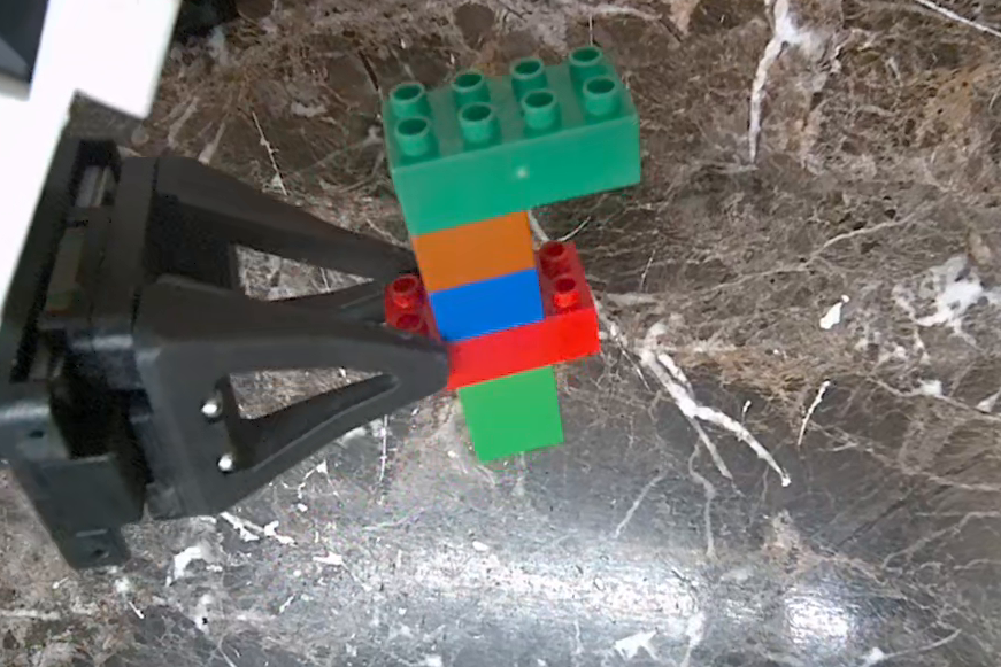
Tell me the actual length of the top green oblong brick. Use centimeters. Use a full sentence.
The true length of the top green oblong brick, not its pixel size, is 6.3 cm.
Give me the depth of the top green oblong brick. Use centimeters. Use a full sentence.
In this image, the depth of the top green oblong brick is roughly 19.7 cm.
How wide does the hand have to open to take the top green oblong brick, in centimeters? Use a full sentence.
The top green oblong brick is roughly 3.5 cm across.
From this vantage point, how far off is the orange square, in centimeters? Use a full sentence.
Seen from the camera, the orange square lies at a depth of 21.3 cm.
